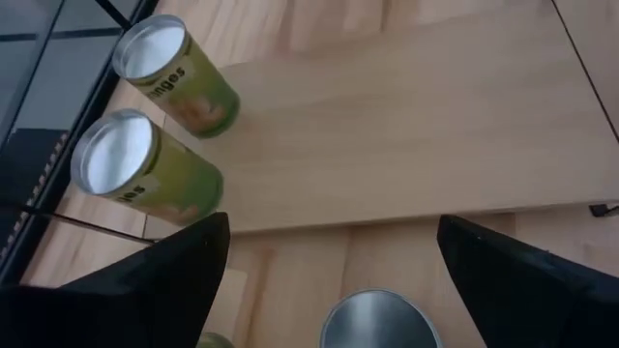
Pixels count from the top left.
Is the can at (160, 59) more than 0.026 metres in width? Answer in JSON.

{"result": true}

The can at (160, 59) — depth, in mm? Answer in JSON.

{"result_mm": 250}

